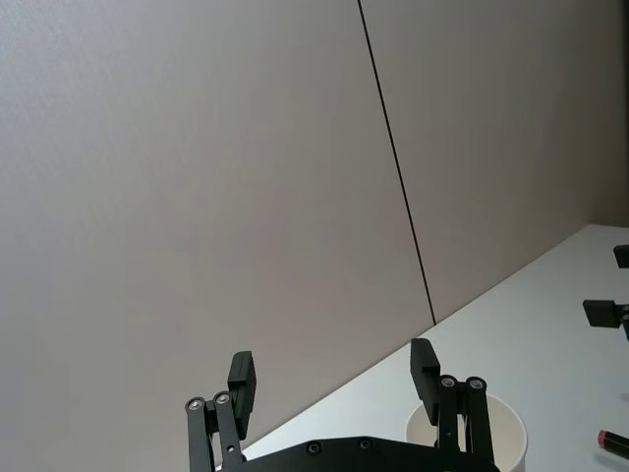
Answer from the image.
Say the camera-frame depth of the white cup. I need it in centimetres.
29.2 cm.
